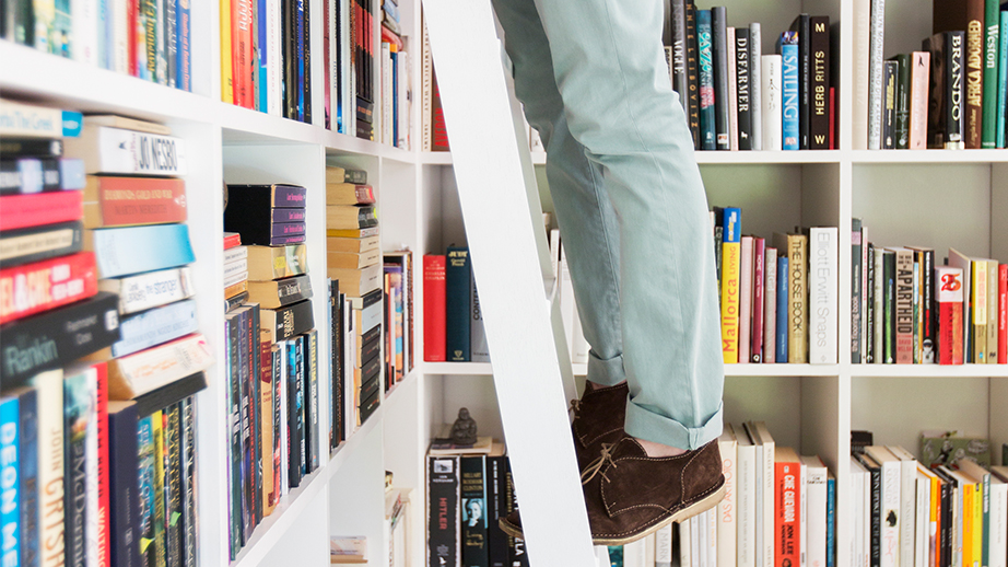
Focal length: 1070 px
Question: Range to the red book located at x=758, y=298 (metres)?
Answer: Roughly 1.895 m

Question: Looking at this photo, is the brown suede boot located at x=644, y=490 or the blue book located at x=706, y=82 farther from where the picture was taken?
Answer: The blue book

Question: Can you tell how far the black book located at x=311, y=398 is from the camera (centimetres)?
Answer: Roughly 133.3 cm

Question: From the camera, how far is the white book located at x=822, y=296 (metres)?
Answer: Roughly 1.867 m

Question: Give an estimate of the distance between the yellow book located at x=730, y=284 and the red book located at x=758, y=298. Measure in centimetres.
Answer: Roughly 5.6 cm

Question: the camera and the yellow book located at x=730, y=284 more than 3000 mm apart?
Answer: No

